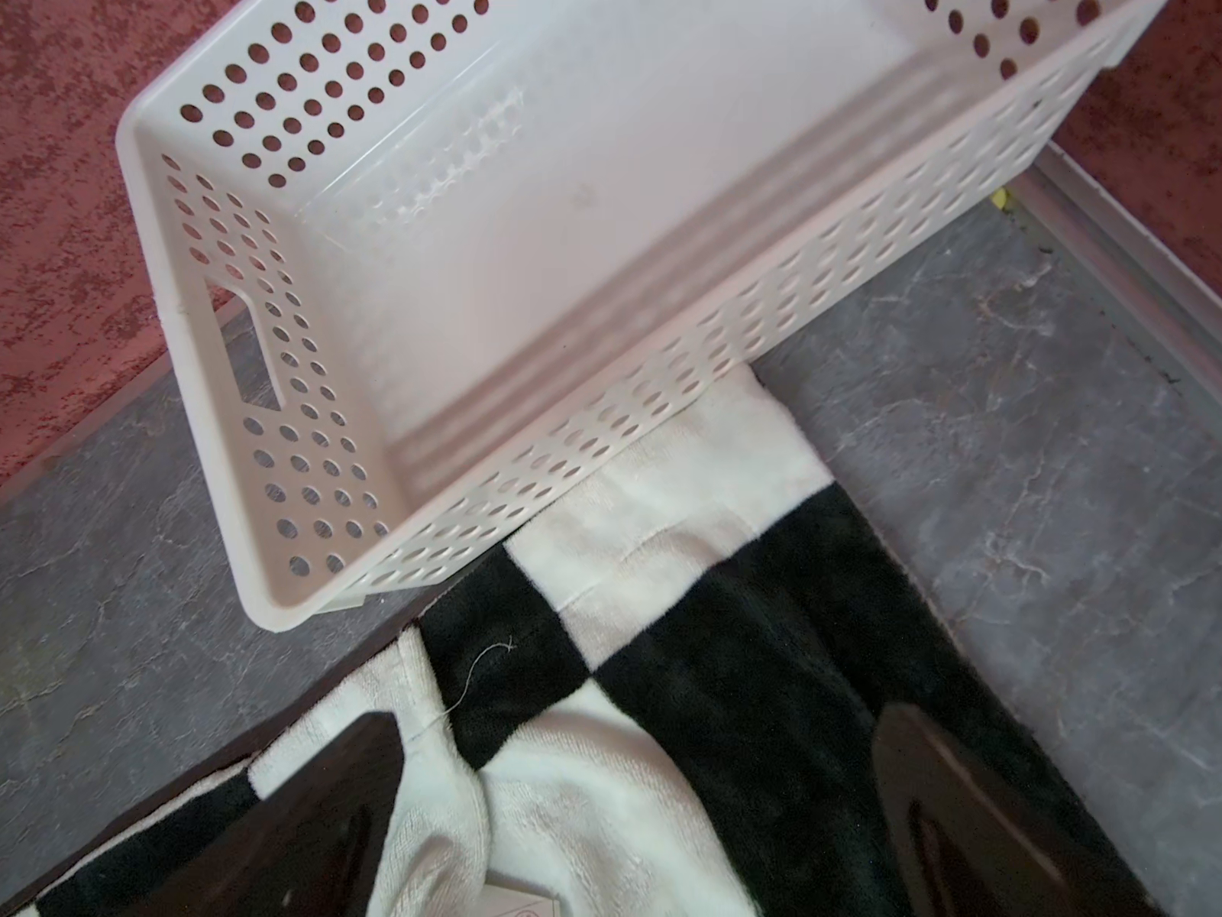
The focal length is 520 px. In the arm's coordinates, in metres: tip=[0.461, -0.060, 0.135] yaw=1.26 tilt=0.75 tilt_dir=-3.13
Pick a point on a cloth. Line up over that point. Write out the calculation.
Cloth: pixel (642, 685)
Going straight down, the gripper lands at: (717, 661)
Gap right in the picture ~ -0.030 m
Gap up in the picture ~ -0.011 m
Picture right, in the arm's axes = (cos(yaw), sin(yaw)) = (cos(1.26), sin(1.26)) = (0.306, 0.952)
Picture up, in the arm's axes = (-sin(yaw), cos(yaw)) = (-0.952, 0.306)
Move = gap right * picture right + gap up * picture up = -0.030 * (0.306, 0.952) + (-0.011) * (-0.952, 0.306) = (0.001, -0.032) m
New position = tip + move = (0.461, -0.060) + (0.001, -0.032) = (0.462, -0.092) m
Distance to move = sqrt(0.001**2 + (-0.032)**2) = 0.032 m
Lined up to begin with (within 0.02 m)? 0.032 >= 0.02, so no
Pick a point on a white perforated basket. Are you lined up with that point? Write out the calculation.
White perforated basket: pixel (520, 212)
Going straight down, the gripper lands at: (717, 661)
Gap right in the picture ~ -0.095 m
Gap up in the picture ~ 0.205 m
Picture right, in the arm's axes = (cos(yaw), sin(yaw)) = (cos(1.26), sin(1.26)) = (0.306, 0.952)
Picture up, in the arm's axes = (-sin(yaw), cos(yaw)) = (-0.952, 0.306)
Move = gap right * picture right + gap up * picture up = -0.095 * (0.306, 0.952) + 0.205 * (-0.952, 0.306) = (-0.224, -0.028) m
New position = tip + move = (0.461, -0.060) + (-0.224, -0.028) = (0.237, -0.088) m
Distance to move = sqrt((-0.224)**2 + (-0.028)**2) = 0.226 m
Lined up (within 0.02 m)? 0.226 >= 0.02, so no
